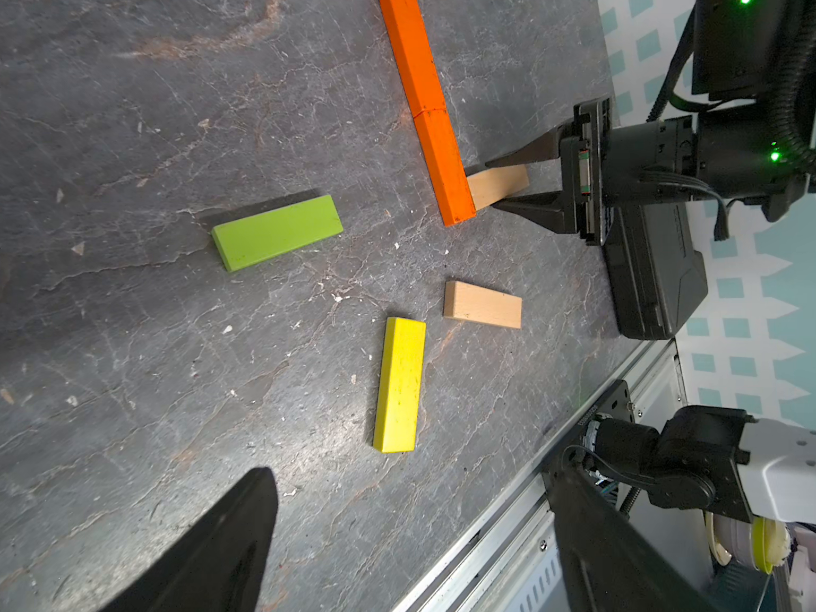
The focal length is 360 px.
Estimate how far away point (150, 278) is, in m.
0.186
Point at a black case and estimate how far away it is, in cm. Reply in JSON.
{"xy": [653, 261], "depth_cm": 44.0}
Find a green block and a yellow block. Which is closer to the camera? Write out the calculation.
Green block: pixel (254, 239), depth ≈ 20.7 cm
Yellow block: pixel (405, 332), depth ≈ 26.4 cm
Comparison: 20.7 < 26.4
Answer: green block
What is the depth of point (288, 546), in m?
0.218
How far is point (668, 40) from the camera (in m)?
0.520
